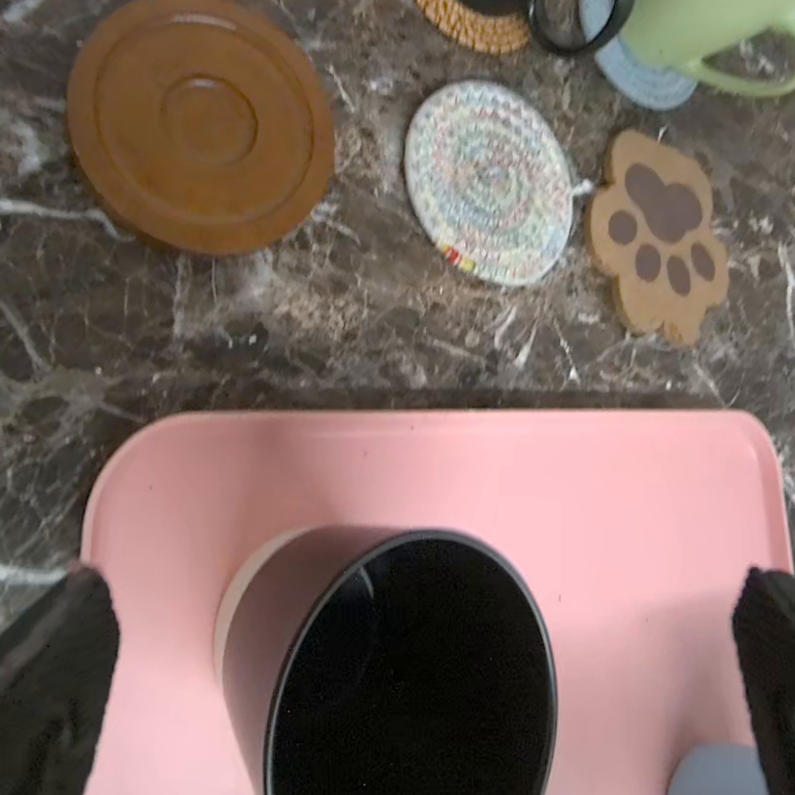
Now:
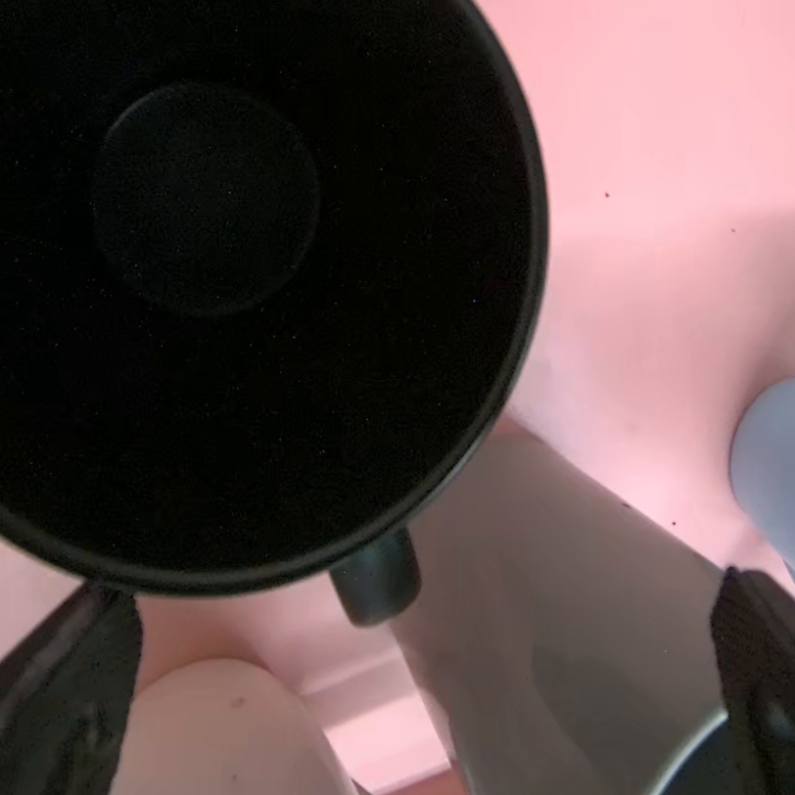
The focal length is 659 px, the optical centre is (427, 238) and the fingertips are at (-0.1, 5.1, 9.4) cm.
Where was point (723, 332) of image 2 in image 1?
[648, 708]
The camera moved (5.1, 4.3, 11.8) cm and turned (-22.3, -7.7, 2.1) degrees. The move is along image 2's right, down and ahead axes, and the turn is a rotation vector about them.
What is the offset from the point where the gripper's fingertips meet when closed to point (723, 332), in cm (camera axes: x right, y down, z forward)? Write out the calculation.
Match in image 1: (648, 708)
Lens distortion: small, but non-square pixels can throw off triangulation
Depth ≈ 25.2 cm
Right of the camera ≈ 11.3 cm
Down from the camera ≈ 3.3 cm
Offset = (right, down, depth) - fingertips = (11.3, 3.3, 25.2) - (-0.1, 5.1, 9.4) = (11.4, -1.8, 15.8) cm
Would closing now pinch that exact spot? no
